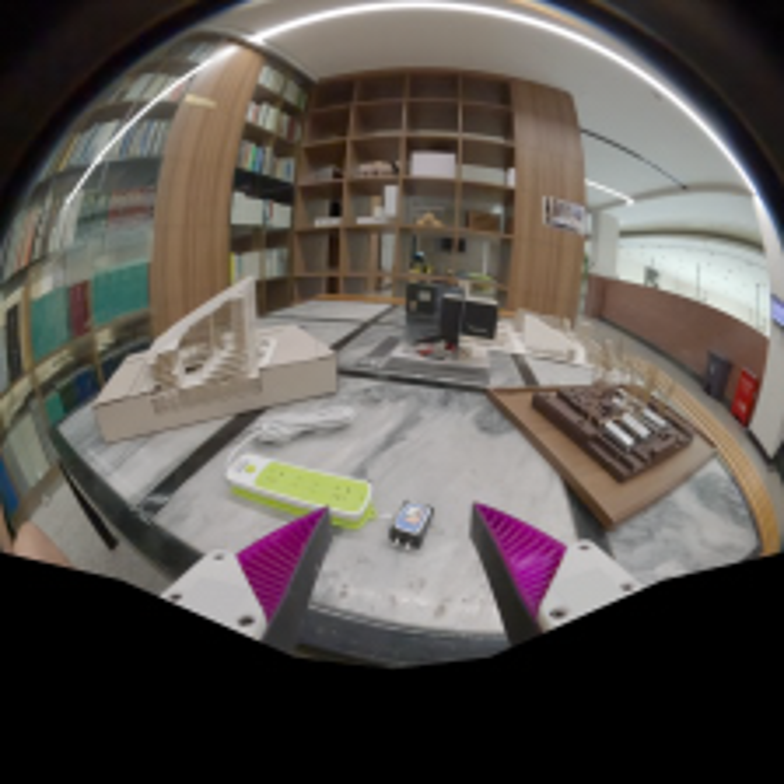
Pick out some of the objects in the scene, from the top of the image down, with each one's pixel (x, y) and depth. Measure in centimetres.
white box: [421, 162], 239.1 cm
white box: [474, 173], 460.8 cm
black box: [460, 313], 79.2 cm
white architectural model: [211, 365], 51.9 cm
white coiled cable: [281, 428], 47.7 cm
dark brown architectural model: [628, 435], 46.2 cm
green white power strip: [267, 481], 35.6 cm
brown wooden board: [614, 502], 34.9 cm

